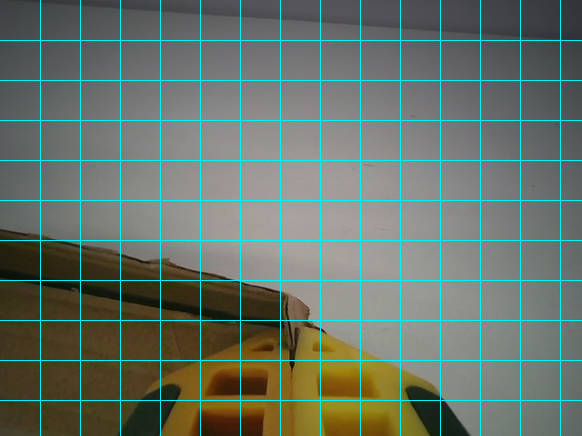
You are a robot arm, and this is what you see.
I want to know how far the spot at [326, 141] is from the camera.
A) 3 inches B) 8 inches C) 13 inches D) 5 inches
C) 13 inches
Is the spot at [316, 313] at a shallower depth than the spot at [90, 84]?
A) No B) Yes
B) Yes
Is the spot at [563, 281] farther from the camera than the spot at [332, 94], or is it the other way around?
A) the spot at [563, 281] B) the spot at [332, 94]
B) the spot at [332, 94]
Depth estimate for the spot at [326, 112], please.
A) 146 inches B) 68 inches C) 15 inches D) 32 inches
C) 15 inches
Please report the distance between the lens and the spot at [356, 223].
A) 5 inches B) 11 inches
B) 11 inches
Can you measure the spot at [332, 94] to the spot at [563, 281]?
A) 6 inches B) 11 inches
B) 11 inches
